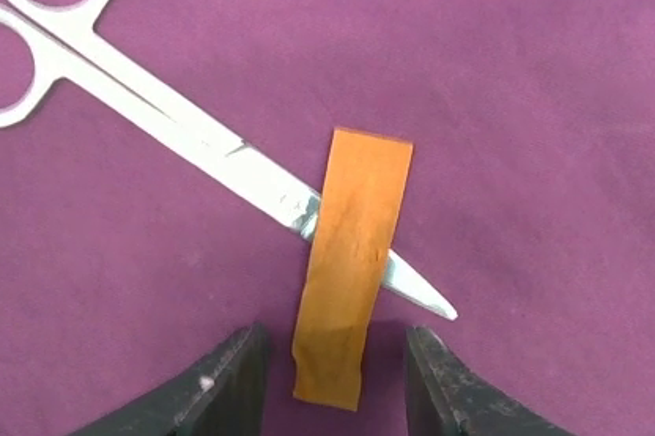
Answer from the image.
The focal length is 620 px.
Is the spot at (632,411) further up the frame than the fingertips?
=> Nope.
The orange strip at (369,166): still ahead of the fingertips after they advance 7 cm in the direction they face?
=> nope
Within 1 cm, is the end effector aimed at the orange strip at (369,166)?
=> nope
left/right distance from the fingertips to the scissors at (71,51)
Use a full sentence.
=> Measured sideways from the fingers, the position of the scissors at (71,51) is 6.1 cm to the left.
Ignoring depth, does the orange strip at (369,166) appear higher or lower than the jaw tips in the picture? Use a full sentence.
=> The orange strip at (369,166) is higher in the picture.
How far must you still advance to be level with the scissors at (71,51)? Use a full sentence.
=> Along where the gripper points, the separation between its tips and the scissors at (71,51) is 4.8 cm.
